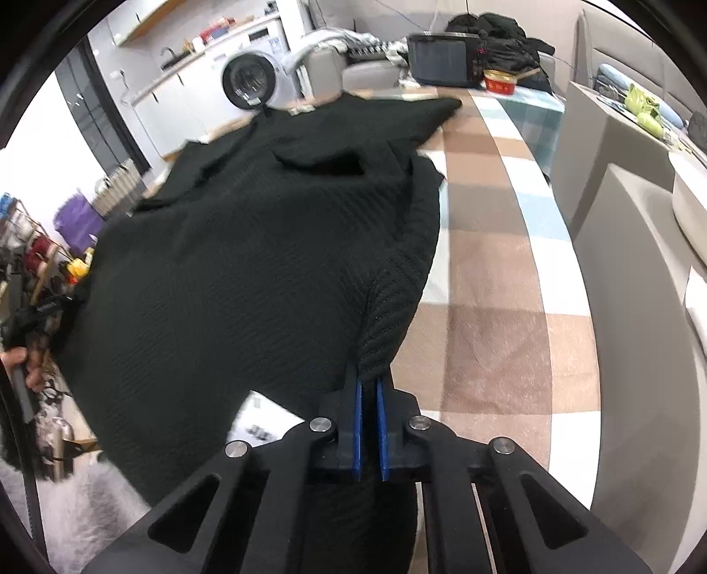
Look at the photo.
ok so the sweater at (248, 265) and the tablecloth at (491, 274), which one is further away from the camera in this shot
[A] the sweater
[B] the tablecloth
A
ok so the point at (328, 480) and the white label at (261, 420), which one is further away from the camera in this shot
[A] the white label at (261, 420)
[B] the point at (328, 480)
A
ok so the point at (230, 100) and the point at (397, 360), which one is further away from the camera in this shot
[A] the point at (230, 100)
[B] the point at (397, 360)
A
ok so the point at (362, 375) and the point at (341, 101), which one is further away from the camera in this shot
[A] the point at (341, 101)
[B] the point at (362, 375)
A
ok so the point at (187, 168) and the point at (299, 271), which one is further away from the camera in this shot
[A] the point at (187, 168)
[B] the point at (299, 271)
A
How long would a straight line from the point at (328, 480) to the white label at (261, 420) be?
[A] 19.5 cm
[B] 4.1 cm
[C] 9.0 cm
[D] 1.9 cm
C
